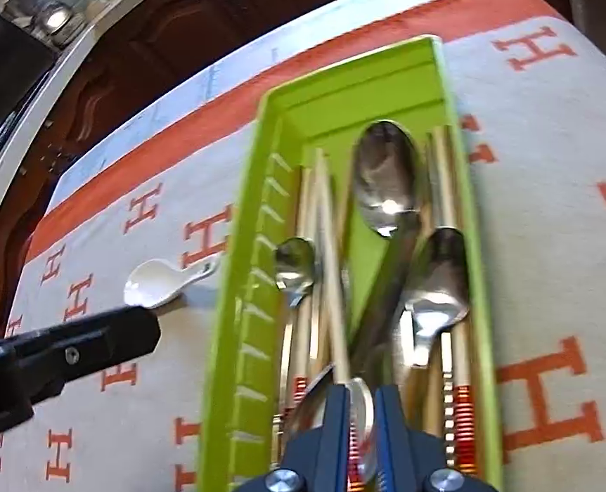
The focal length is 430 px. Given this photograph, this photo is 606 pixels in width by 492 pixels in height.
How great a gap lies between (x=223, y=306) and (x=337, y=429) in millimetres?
110

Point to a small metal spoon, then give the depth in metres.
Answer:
(294, 268), 0.217 metres

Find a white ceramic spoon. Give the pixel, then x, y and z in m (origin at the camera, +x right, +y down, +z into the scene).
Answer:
(159, 282), at (-0.101, 0.024, 0.289)

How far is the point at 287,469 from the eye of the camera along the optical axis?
83 millimetres

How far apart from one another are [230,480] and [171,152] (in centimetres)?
32.8

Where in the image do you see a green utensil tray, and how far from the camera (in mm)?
[233,335], 191 mm

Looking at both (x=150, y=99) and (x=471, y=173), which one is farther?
(x=150, y=99)

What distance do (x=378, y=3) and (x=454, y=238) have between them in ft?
1.051

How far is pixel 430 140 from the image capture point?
0.234m

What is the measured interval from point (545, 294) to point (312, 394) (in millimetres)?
111

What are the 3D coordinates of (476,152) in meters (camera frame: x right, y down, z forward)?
(0.094, -0.053, 0.220)

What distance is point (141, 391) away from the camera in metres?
0.263

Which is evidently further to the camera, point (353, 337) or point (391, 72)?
point (391, 72)

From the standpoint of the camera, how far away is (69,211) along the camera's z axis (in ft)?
1.635

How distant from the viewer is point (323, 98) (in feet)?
0.882

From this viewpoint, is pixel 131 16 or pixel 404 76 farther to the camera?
pixel 131 16

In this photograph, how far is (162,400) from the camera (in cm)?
24.8

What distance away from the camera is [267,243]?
231mm

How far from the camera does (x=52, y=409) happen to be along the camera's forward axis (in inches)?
12.41

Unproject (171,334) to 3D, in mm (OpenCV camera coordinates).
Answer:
(-88, 57, 273)
